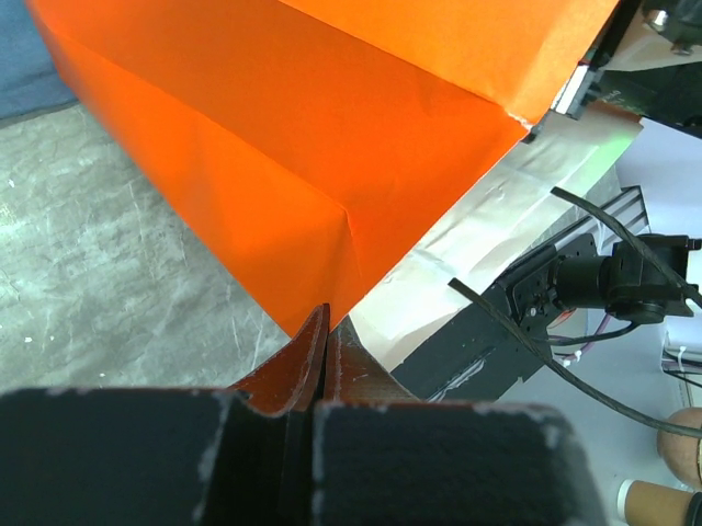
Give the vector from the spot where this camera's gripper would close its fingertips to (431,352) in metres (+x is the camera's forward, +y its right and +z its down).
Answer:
(0.270, 0.086, 0.067)

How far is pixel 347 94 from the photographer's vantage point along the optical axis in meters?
0.11

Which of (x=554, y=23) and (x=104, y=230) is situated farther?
(x=104, y=230)

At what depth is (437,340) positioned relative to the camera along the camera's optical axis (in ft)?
1.39

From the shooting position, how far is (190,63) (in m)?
0.15

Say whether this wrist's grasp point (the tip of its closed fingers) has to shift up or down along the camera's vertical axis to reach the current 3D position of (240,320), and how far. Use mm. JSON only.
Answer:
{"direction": "down", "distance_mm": 22}

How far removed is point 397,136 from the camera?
0.11 m

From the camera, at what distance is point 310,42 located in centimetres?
11.4

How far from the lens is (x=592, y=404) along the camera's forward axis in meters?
0.58

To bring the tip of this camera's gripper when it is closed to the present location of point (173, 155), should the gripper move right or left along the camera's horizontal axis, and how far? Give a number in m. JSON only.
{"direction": "left", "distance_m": 0.069}

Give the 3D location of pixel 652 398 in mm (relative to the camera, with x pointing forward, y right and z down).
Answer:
(688, 490, 215)

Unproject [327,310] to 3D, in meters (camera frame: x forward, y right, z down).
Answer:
(0.138, -0.007, 0.014)

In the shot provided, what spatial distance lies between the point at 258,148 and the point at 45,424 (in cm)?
12.2

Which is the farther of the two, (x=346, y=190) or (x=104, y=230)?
(x=104, y=230)

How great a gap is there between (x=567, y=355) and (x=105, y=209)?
1.758 ft

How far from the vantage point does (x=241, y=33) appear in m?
0.13

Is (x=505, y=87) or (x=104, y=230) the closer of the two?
(x=505, y=87)

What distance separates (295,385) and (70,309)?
234mm

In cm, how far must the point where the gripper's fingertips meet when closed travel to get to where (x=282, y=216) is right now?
3.9

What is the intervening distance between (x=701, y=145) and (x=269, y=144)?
2.355ft

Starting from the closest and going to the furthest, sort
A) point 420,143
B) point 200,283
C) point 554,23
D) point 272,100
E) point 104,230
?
point 554,23 → point 420,143 → point 272,100 → point 104,230 → point 200,283

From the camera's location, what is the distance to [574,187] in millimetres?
205

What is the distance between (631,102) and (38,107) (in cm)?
30.7

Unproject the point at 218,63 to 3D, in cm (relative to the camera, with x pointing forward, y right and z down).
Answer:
(13.8, -4.2, -6.6)

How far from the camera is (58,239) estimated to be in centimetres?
25.2

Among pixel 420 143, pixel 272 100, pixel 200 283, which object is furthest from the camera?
pixel 200 283
